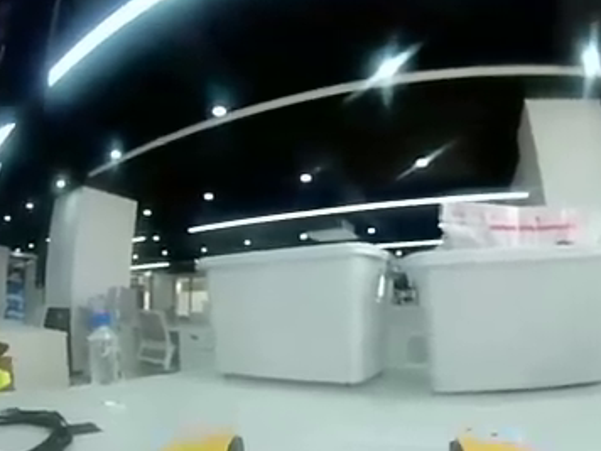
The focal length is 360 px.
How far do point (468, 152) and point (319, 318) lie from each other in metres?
3.708

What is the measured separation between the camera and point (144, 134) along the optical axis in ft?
12.184

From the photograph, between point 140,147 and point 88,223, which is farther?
point 88,223

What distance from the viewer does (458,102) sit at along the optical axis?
9.829 ft

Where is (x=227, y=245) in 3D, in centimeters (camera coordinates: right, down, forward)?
(-109.8, 28.4, 526.8)

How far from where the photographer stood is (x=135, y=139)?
149.03 inches

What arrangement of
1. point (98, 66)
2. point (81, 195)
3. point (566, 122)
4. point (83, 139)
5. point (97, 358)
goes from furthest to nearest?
point (81, 195), point (83, 139), point (98, 66), point (566, 122), point (97, 358)

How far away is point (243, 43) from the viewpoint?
2608 mm

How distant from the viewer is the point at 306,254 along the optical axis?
0.689 m

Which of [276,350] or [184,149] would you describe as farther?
[184,149]

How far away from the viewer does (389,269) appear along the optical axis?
0.730m

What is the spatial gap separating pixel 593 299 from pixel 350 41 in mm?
2605

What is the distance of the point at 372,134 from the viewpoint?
3.719 meters

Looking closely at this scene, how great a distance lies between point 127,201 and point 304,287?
16.917 feet

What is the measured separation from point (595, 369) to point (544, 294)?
169mm

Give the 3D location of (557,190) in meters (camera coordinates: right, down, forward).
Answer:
(1.860, -0.322, 2.130)

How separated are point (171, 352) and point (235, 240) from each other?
2.441m

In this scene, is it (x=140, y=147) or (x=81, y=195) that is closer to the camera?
(x=140, y=147)

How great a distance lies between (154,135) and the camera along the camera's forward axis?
12.277 feet

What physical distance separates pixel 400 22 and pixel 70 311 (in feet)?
15.556

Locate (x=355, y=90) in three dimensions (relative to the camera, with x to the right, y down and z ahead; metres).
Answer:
(0.422, -1.135, 2.816)

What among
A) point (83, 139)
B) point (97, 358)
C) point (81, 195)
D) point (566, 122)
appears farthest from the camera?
point (81, 195)

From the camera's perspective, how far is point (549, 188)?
7.107 feet
